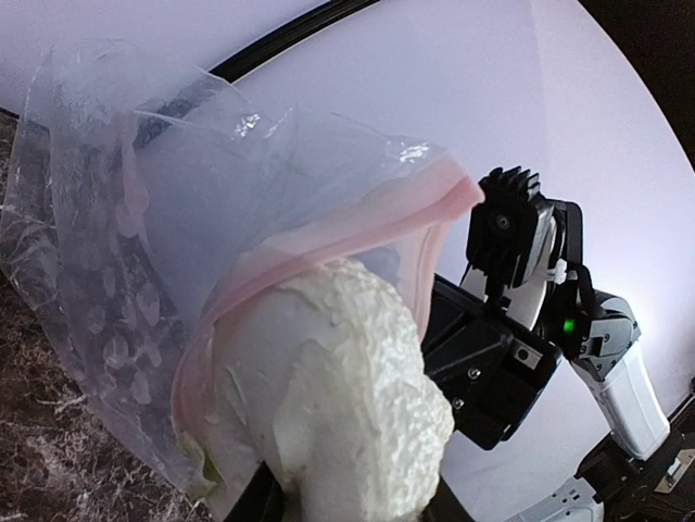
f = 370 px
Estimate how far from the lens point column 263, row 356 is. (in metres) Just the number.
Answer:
0.075
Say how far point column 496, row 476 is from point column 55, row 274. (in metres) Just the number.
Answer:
0.702
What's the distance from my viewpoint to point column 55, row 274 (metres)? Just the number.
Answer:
0.266
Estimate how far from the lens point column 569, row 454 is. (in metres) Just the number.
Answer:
0.534
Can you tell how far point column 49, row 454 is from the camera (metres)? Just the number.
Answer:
0.181
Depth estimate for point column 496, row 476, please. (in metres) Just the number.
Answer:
0.542
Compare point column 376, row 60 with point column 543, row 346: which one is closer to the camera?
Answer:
point column 543, row 346
